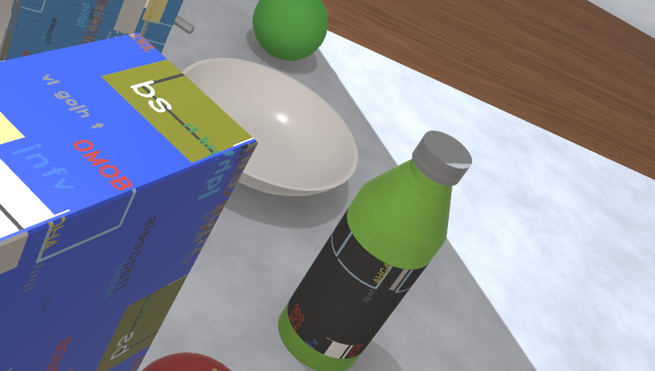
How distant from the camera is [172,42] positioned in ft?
2.505

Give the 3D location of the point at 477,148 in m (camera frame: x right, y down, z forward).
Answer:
(0.142, -0.035, 0.868)

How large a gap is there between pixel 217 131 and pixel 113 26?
0.877ft

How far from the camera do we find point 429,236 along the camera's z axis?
50.4 centimetres

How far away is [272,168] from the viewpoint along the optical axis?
0.690m

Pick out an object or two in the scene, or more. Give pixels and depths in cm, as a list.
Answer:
- ball [290,27]: 77.8 cm

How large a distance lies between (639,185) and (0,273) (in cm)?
84.7

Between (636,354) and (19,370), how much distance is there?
0.571 meters

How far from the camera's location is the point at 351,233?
51.5 centimetres

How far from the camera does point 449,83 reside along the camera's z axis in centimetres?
243.8

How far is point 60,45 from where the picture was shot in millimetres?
536

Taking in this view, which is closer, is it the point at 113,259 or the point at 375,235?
the point at 113,259

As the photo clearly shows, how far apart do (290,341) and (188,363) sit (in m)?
0.125

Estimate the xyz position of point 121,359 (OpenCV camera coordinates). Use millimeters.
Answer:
(-78, 66, 348)

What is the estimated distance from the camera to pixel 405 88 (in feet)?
2.925

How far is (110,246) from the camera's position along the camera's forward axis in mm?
270

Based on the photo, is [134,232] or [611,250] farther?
[611,250]

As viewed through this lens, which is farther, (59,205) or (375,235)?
(375,235)
